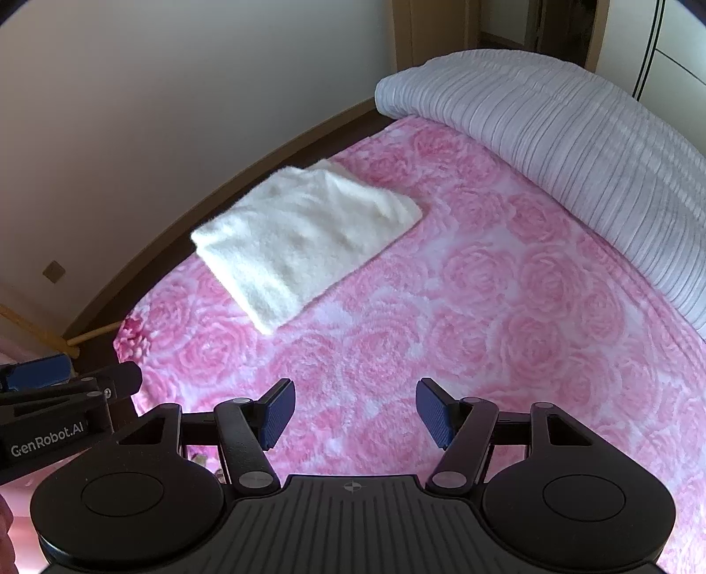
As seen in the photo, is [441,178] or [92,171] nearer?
[441,178]

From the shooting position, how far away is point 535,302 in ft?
1.49

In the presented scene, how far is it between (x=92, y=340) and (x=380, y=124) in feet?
5.79

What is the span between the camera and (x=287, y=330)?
0.48 meters

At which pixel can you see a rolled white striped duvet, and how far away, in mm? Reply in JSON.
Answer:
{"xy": [551, 132], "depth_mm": 470}

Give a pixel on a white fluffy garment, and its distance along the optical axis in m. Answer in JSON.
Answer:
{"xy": [304, 236], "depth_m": 0.500}

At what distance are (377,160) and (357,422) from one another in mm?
489

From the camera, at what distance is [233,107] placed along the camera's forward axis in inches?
43.89

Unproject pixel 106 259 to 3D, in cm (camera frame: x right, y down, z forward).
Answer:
(-106.1, -21.3, 113.0)

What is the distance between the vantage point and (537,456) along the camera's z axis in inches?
2.40

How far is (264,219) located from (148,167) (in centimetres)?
93.1

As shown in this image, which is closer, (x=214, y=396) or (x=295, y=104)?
(x=214, y=396)

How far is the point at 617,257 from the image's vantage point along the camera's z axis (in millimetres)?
461

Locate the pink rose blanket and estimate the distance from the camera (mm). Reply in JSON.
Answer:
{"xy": [485, 309], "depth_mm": 457}

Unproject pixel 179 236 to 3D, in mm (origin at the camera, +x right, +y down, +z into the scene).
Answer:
(-785, -332, 1340)

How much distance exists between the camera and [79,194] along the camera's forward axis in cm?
87.0

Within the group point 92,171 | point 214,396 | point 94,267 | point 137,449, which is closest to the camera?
point 137,449

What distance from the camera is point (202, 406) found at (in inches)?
17.32

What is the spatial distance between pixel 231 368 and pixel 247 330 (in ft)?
0.21

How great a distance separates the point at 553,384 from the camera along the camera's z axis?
396 mm
